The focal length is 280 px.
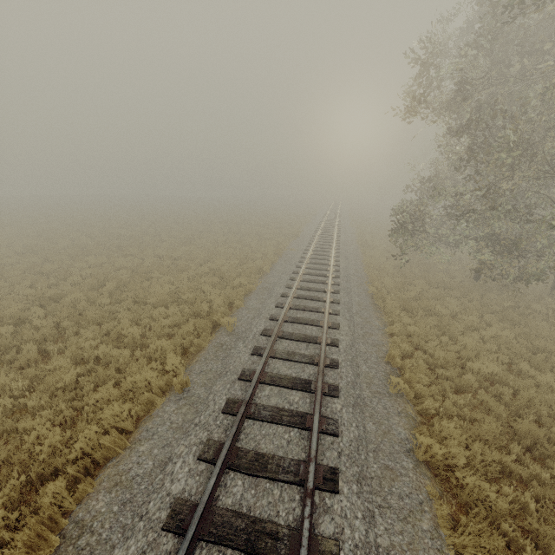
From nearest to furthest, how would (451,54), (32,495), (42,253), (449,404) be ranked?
(32,495) < (449,404) < (451,54) < (42,253)

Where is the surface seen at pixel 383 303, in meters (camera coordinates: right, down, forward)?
(4.82, 1.16, 12.60)

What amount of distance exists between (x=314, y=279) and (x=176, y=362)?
27.1 feet

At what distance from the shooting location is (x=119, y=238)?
73.0 ft

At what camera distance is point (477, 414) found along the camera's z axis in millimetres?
6625

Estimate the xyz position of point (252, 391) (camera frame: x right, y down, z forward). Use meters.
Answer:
(-0.58, 2.67, 6.50)

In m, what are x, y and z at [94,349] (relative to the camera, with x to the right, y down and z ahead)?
(-5.52, 2.19, 8.39)

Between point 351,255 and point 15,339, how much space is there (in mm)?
17829

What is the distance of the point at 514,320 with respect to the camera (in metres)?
11.4

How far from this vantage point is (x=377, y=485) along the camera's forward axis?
4.84m

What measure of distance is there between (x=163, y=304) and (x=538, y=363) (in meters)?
13.3

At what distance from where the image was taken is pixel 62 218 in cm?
3011

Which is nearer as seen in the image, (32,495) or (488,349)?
(32,495)

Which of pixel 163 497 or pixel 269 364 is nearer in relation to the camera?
pixel 163 497

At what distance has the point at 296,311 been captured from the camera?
1069 cm

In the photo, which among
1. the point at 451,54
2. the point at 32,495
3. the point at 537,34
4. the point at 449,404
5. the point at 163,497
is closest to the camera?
the point at 163,497

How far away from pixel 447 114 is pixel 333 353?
1145 centimetres

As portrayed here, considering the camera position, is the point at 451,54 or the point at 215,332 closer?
the point at 215,332

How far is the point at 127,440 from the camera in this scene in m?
5.39

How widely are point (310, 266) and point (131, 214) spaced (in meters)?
27.4

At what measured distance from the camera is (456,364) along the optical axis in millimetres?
8734

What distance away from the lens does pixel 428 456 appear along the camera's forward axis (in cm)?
531
